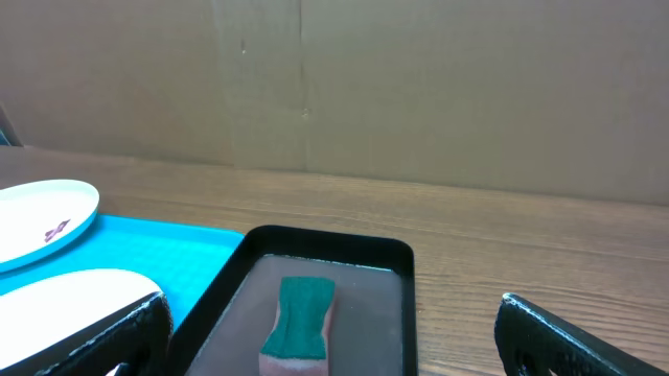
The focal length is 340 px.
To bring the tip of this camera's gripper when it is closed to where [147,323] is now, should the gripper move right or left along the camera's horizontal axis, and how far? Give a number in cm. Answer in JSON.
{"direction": "left", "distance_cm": 4.6}

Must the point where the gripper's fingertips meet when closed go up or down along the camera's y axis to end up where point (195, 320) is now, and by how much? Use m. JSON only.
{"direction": "down", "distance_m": 0.079}

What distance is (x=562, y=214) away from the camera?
52.1 cm

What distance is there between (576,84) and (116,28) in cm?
77.2

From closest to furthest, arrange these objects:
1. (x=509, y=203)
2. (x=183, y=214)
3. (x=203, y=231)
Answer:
1. (x=203, y=231)
2. (x=183, y=214)
3. (x=509, y=203)

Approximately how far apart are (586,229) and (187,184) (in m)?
0.64

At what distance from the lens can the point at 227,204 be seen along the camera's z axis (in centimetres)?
54.0

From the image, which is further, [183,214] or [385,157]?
[385,157]

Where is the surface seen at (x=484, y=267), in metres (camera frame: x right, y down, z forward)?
(0.181, 0.097, 0.401)

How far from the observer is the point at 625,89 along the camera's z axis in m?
0.48

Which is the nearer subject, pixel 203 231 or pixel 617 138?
pixel 203 231

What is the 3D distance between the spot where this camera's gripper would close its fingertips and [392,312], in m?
0.26

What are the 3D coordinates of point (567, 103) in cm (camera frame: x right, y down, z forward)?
(35.8, -12.6, 51.0)

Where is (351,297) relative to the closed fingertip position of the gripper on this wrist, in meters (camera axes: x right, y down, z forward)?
(0.021, 0.080, 0.256)

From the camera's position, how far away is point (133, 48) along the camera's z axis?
2.032ft

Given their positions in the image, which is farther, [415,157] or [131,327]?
[415,157]

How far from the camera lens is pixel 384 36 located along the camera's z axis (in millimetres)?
519

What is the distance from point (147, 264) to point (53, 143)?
2.034 ft

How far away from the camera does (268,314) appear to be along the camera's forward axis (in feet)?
1.07

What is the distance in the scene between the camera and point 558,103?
1.682ft

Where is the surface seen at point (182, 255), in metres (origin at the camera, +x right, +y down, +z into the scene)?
(-0.183, 0.085, 0.415)

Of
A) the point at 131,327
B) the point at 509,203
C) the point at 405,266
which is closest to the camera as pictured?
the point at 131,327

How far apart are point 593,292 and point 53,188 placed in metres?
0.72

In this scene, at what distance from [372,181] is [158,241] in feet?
1.19

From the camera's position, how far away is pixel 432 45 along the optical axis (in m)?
0.51

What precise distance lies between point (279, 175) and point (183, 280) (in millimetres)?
303

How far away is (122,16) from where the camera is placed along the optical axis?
23.37 inches
